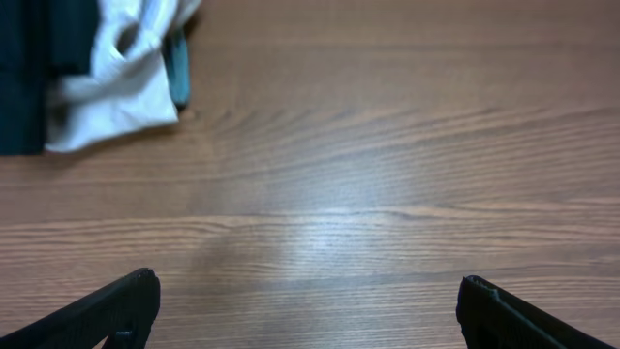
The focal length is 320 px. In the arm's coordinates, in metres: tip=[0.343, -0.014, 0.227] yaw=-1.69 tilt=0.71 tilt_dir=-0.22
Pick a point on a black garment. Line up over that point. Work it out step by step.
Black garment: pixel (48, 27)
Going straight down, the gripper lands at: (289, 264)
Gap right in the picture ≈ -0.188 m
Gap up in the picture ≈ 0.172 m
Picture right, in the arm's axes = (cos(yaw), sin(yaw)) = (cos(-1.69), sin(-1.69)) = (-0.119, -0.993)
Picture up, in the arm's axes = (-sin(yaw), cos(yaw)) = (0.993, -0.119)
Move = gap right × picture right + gap up × picture up = -0.188 × (-0.119, -0.993) + 0.172 × (0.993, -0.119) = (0.193, 0.166) m
New position = tip + move = (0.343, -0.014) + (0.193, 0.166) = (0.536, 0.152) m
Distance to move = √(0.193² + 0.166²) = 0.255 m
Lined up to begin with (within 0.02 m)? 0.255 ≥ 0.02, so no
